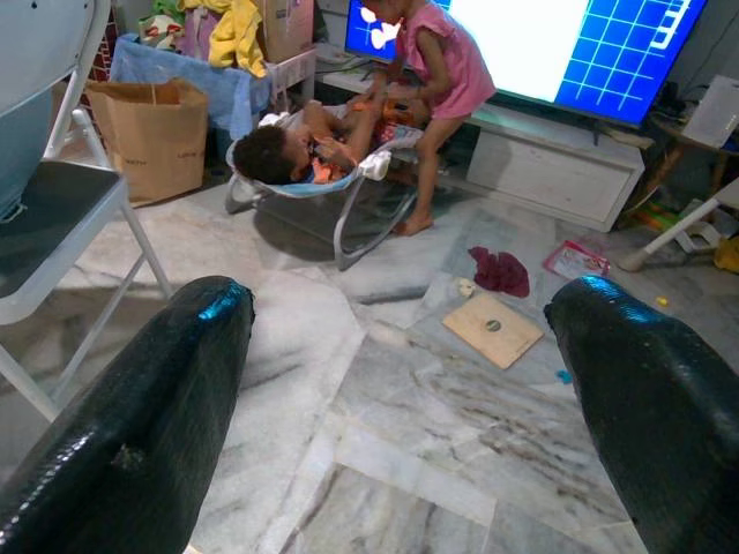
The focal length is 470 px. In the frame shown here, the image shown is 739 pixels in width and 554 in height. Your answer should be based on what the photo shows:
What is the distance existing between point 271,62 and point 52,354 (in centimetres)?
103.8

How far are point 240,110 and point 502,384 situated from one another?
106.6 cm

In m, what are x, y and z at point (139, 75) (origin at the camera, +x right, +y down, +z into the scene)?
(-0.720, -0.615, 1.448)

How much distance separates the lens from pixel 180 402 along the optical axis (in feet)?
0.216

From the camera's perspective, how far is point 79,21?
2.064 ft

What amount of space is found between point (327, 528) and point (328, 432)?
0.185 metres

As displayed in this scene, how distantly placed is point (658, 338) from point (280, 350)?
1088mm

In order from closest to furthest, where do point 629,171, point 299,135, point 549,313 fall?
point 549,313
point 299,135
point 629,171

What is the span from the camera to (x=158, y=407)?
0.061 metres

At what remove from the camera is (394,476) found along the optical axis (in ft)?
3.005

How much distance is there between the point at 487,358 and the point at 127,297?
92.4 cm

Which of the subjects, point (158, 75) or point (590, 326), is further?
point (158, 75)

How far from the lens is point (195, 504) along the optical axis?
0.076 meters

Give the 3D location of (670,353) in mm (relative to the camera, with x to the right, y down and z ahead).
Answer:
(44, 12, 68)

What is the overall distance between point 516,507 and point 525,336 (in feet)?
1.559

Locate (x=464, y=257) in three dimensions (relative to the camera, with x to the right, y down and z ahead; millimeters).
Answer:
(304, -46, 1496)

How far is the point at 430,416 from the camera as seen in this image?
1.029 meters

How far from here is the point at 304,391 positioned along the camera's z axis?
40.62 inches

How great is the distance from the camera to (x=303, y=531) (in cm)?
82.1

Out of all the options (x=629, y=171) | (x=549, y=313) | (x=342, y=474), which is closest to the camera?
(x=549, y=313)

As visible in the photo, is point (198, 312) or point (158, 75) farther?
point (158, 75)

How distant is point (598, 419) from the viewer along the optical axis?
0.086m

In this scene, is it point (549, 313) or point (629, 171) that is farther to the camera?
point (629, 171)
